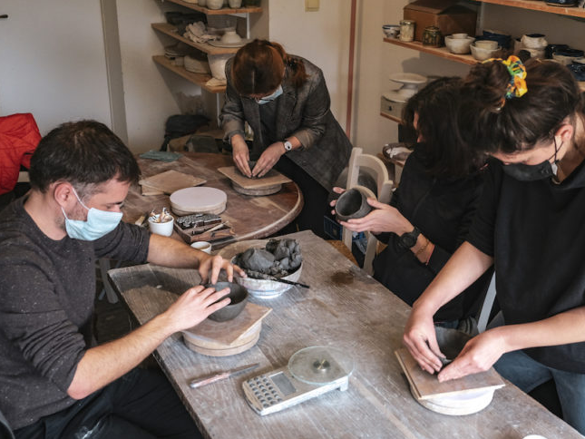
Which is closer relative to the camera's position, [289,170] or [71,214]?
[71,214]

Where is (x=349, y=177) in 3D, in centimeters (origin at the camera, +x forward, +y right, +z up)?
(314, 26, 19)

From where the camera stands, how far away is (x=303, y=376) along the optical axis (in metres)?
1.67

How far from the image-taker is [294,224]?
3.35 metres

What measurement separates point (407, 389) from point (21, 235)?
1006 mm

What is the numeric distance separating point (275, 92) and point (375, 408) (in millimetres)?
1874

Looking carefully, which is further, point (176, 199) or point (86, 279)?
point (176, 199)

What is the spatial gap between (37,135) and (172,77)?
88.6 inches

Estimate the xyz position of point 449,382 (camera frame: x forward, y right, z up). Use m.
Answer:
(1.59, 0.37, -0.38)

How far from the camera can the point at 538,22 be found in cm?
332

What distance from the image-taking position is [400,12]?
4.37 meters

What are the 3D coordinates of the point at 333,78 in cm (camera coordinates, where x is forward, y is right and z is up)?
(490, 30, 102)

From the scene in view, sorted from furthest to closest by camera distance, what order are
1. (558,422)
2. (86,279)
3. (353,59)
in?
(353,59)
(86,279)
(558,422)

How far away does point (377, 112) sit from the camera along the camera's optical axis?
190 inches

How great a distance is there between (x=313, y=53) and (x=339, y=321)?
10.2 feet

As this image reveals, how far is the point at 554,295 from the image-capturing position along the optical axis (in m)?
1.69

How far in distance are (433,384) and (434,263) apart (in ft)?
2.34

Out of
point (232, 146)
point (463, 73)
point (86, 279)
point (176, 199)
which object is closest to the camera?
point (86, 279)

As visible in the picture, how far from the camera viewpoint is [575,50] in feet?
9.89

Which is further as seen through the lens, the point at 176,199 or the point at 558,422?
the point at 176,199

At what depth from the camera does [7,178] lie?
3.74m

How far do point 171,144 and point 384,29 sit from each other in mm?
2062

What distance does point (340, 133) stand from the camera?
139 inches
